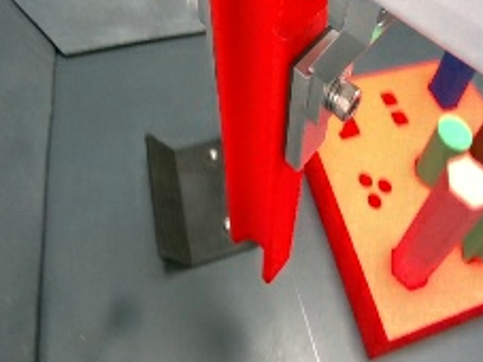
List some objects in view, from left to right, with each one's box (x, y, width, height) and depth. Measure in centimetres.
- black metal bracket: [147, 134, 106, 132], 38.7 cm
- green peg: [417, 115, 55, 72], 31.2 cm

